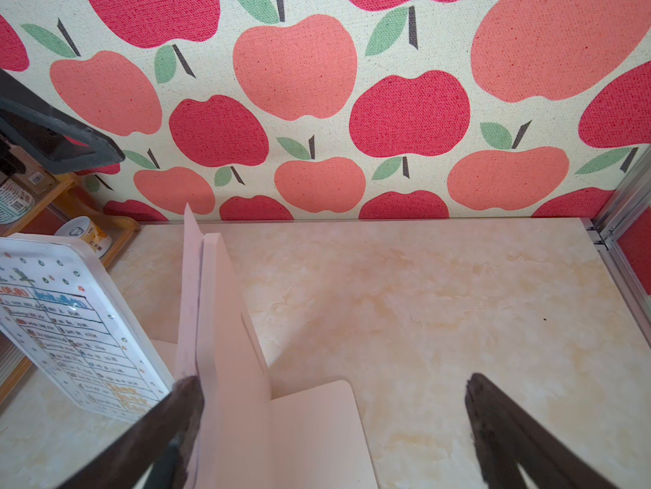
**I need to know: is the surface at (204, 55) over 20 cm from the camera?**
yes

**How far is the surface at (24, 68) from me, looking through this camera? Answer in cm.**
47.1 cm

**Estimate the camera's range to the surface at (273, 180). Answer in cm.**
56.5 cm

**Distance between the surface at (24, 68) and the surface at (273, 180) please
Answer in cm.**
45.0 cm

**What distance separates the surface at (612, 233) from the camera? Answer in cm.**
47.6 cm

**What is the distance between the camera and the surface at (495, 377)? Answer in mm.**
370 mm

